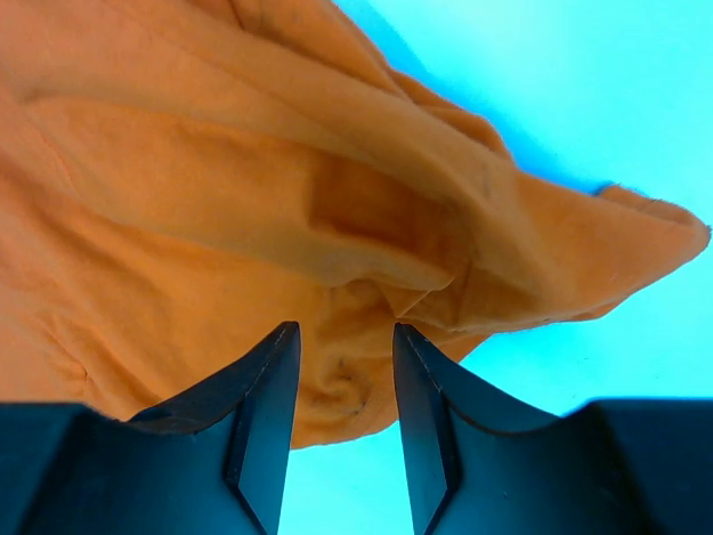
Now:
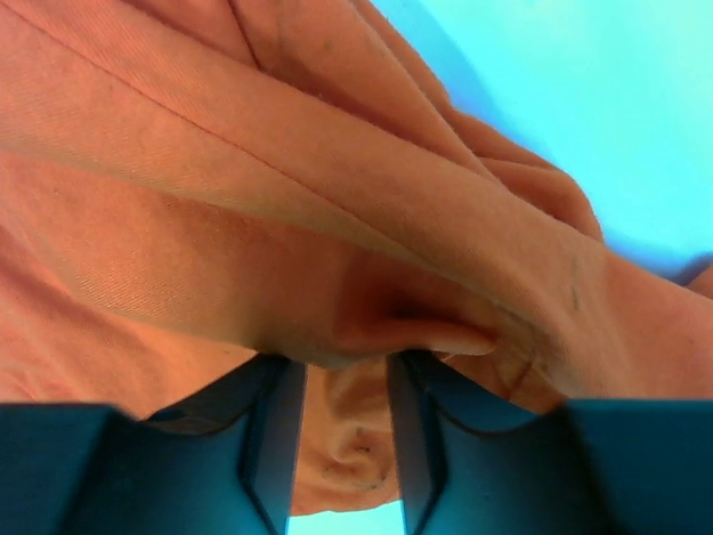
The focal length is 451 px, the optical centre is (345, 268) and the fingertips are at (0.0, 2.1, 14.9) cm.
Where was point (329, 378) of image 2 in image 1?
[312, 304]
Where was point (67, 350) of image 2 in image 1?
[92, 289]
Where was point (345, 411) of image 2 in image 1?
[327, 336]
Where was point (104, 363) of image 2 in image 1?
[123, 301]
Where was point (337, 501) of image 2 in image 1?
[324, 432]
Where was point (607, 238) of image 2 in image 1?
[517, 162]
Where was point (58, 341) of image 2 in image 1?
[85, 281]
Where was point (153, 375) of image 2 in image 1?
[164, 314]
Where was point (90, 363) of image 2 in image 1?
[111, 301]
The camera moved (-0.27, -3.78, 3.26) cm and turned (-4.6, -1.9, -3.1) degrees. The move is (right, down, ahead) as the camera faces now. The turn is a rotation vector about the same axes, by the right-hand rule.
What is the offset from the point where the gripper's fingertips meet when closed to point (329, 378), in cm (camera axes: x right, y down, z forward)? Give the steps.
In image 1: (312, 304)
Lens distortion: small
Corrected for the turn = (312, 304) rotated by (4.6, 1.9, 3.1) degrees = (326, 266)
Parallax in y = 266 - 378 = -112 px
Pixels from centre = 266 - 268 = -2 px
Depth = (focal length * move down - pixels from centre * move ahead) / parallax = (451 * (-3.78) - (-2) * 3.26) / (-112) = (-1704.78 - (-6.52)) / (-112) = -1698.26 / (-112) = 15.2 cm
Right of the camera = (x - centre x) * depth / focal length = (329 - 345) * 15.2 / 451 = -0.5 cm
Down from the camera = (y - centre y) * depth / focal length = (378 - 268) * 15.2 / 451 = 3.7 cm
Offset = (right, down, depth) - fingertips = (-0.5, 3.7, 15.2) - (0.0, 2.1, 14.9) = (-0.5, 1.6, 0.3) cm
Between the fingers? maybe
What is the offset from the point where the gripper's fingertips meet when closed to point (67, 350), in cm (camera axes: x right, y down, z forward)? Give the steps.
In image 1: (92, 289)
Lens distortion: small
Corrected for the turn = (92, 289) rotated by (4.6, 1.9, 3.1) degrees = (111, 240)
Parallax in y = 240 - 350 = -110 px
Pixels from centre = 240 - 268 = -28 px
Depth = (focal length * move down - pixels from centre * move ahead) / parallax = (451 * (-3.78) - (-28) * 3.26) / (-110) = (-1704.78 - (-91.28)) / (-110) = -1613.5 / (-110) = 14.7 cm
Right of the camera = (x - centre x) * depth / focal length = (67 - 345) * 14.7 / 451 = -9.1 cm
Down from the camera = (y - centre y) * depth / focal length = (350 - 268) * 14.7 / 451 = 2.7 cm
Offset = (right, down, depth) - fingertips = (-9.1, 2.7, 14.7) - (0.0, 2.1, 14.9) = (-9.1, 0.6, -0.2) cm
Between the fingers? no
